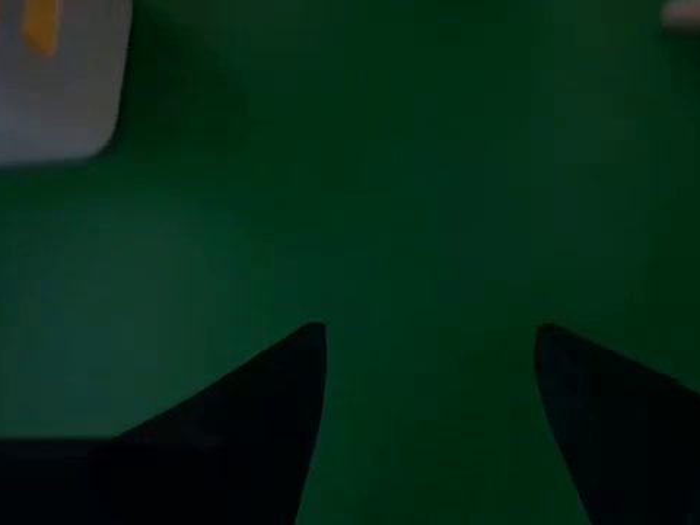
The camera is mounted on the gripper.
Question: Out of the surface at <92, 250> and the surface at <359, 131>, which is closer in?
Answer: The surface at <359, 131>

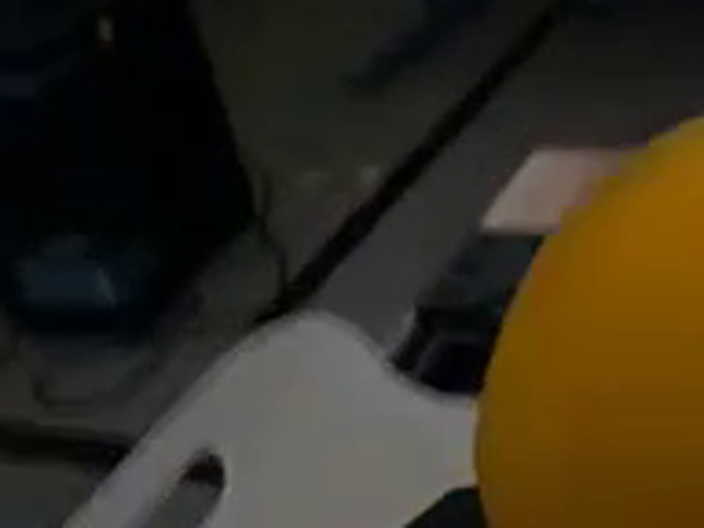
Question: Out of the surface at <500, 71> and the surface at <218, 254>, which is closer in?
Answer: The surface at <218, 254>

